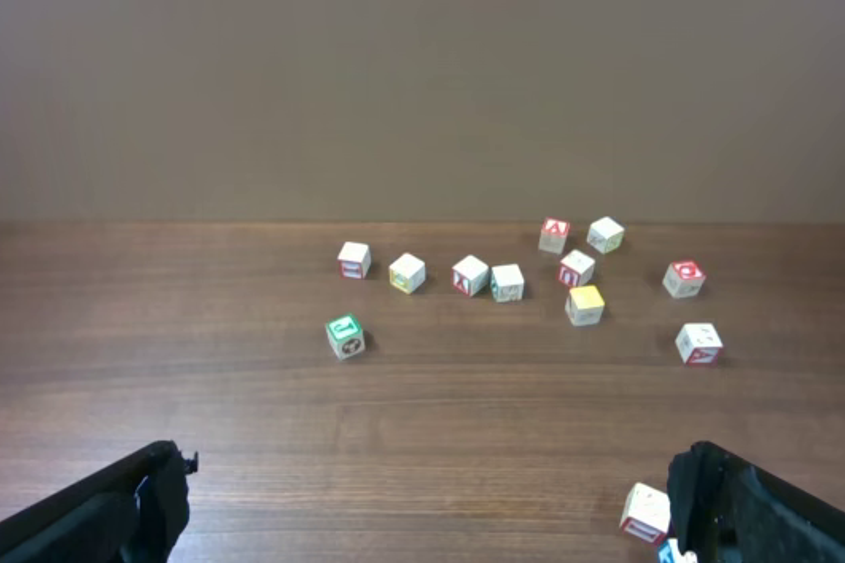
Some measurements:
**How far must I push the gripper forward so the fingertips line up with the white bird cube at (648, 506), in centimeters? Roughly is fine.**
21 centimeters in the pointing direction.

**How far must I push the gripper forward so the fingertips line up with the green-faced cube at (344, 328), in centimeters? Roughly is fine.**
38 centimeters in the pointing direction.

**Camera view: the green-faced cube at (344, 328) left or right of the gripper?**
Pretty sure it's left.

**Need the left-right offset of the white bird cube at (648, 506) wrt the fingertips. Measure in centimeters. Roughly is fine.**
It comes to 16 centimeters right.

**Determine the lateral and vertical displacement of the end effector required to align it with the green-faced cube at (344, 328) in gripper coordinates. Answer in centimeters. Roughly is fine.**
Move the gripper 10 centimeters left and 20 centimeters down.

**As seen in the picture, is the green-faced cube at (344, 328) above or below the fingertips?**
The green-faced cube at (344, 328) appears above the fingertips in the picture.

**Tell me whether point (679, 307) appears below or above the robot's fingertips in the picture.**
In the picture, point (679, 307) is above the robot's fingertips.

